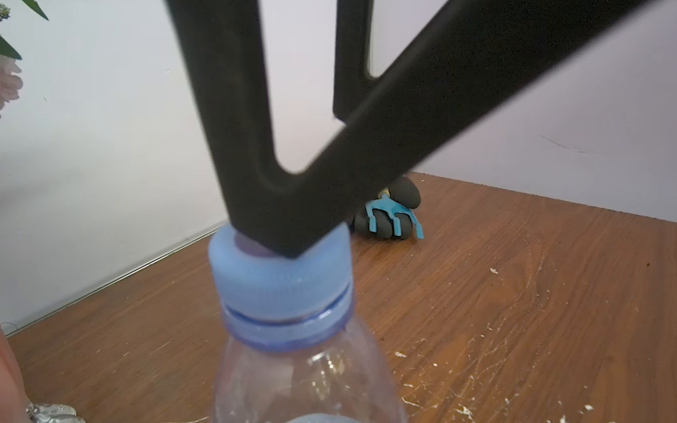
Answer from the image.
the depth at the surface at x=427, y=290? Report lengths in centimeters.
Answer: 37.1
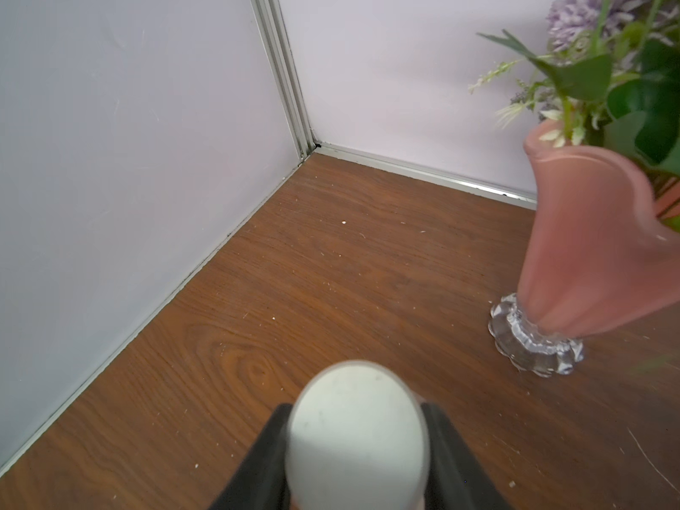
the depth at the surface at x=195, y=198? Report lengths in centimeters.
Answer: 44.6
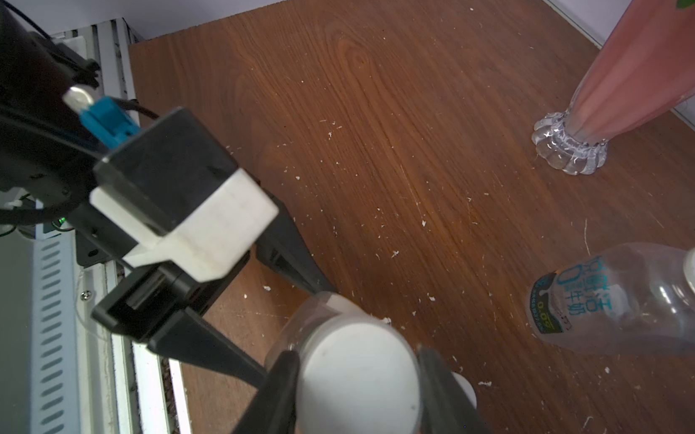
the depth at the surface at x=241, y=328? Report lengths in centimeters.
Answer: 29.1
